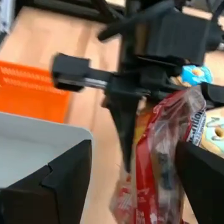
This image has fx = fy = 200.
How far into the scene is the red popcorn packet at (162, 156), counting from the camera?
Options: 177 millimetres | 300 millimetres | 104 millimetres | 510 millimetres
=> 104 millimetres
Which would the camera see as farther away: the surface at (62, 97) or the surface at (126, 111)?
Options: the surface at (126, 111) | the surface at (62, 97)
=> the surface at (62, 97)
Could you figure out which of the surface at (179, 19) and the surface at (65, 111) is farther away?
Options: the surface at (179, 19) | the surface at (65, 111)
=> the surface at (65, 111)
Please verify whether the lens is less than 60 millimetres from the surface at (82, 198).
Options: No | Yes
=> No
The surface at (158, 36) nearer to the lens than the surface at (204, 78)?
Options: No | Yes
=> Yes
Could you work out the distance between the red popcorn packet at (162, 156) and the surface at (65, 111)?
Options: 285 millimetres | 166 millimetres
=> 285 millimetres
